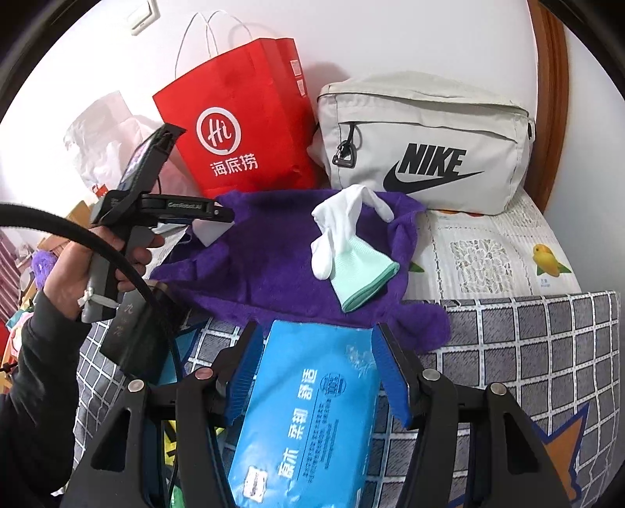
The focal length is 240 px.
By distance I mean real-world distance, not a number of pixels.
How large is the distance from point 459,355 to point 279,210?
0.319m

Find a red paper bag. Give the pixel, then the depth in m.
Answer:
(242, 129), 0.301 m

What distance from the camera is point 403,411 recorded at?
0.219 ft

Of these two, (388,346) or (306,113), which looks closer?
(388,346)

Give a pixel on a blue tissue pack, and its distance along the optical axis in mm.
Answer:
(313, 410), 134 mm

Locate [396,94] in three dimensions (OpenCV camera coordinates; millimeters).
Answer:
(104, -226, 246)

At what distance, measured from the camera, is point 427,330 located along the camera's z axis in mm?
192

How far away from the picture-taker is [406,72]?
258 mm

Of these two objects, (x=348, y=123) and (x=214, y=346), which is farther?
(x=348, y=123)

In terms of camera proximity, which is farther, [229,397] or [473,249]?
[473,249]

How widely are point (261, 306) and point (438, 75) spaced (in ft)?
1.409

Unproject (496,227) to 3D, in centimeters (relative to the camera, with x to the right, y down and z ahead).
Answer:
(26.2, -5.6, 27.8)

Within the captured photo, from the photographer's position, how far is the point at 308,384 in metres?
0.147

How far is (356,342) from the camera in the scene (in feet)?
0.534

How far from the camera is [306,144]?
35.0 centimetres

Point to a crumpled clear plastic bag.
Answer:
(106, 129)

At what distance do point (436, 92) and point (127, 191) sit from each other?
1.270 feet

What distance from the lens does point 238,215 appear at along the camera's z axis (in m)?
0.394

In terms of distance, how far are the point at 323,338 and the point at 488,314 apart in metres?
0.164

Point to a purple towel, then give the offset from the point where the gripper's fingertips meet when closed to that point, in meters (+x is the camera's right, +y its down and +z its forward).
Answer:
(274, 266), offset (-0.056, -0.036, 0.173)

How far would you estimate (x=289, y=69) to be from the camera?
0.870 ft

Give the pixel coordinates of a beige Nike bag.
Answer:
(426, 149)

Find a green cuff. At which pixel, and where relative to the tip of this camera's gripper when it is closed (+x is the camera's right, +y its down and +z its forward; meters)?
(362, 275), offset (0.043, -0.027, 0.104)
